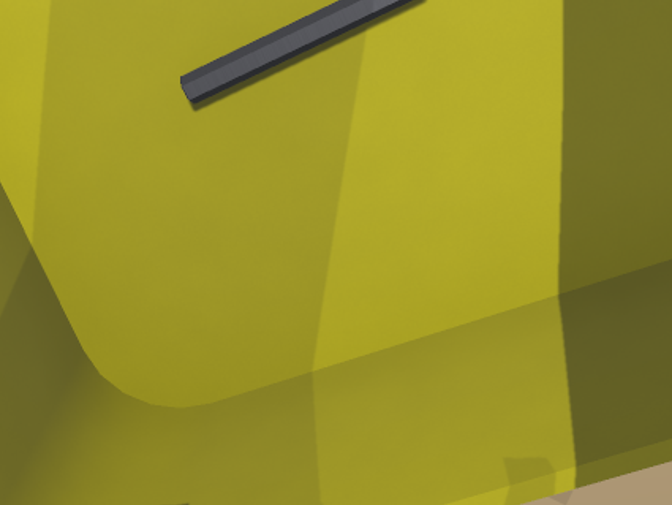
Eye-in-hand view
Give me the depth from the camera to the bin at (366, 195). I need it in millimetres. 276 millimetres.
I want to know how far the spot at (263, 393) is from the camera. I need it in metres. 0.292 metres.
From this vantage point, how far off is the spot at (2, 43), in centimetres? 26.2 centimetres.
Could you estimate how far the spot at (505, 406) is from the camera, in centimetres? 24.1 centimetres.
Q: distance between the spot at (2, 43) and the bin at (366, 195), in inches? 4.0 inches.
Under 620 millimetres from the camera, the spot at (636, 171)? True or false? True.
